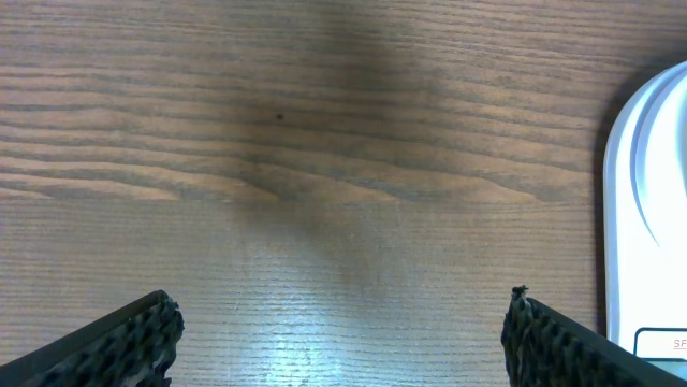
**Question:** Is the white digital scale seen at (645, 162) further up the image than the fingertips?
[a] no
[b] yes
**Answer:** [b]

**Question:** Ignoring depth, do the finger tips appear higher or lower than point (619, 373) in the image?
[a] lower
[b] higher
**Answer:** [b]

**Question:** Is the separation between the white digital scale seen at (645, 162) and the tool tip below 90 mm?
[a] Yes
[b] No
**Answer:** [b]

